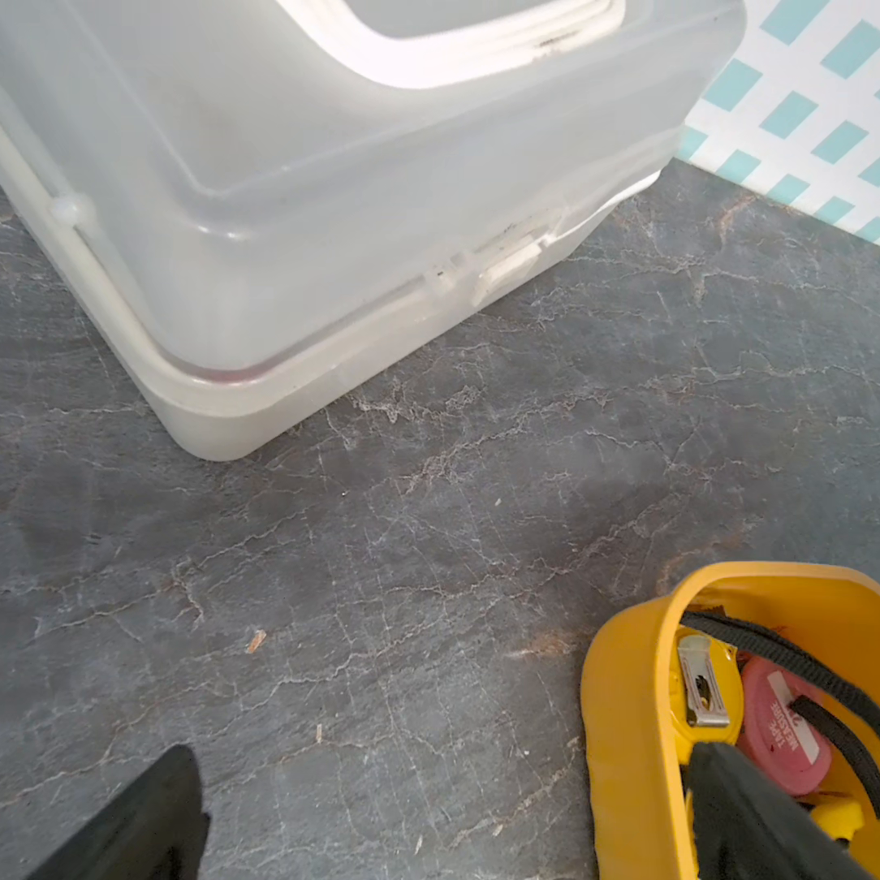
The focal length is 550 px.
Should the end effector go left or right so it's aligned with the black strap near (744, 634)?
right
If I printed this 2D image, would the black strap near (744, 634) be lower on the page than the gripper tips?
no
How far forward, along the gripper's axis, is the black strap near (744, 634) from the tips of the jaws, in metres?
0.128
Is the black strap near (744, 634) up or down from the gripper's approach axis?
down
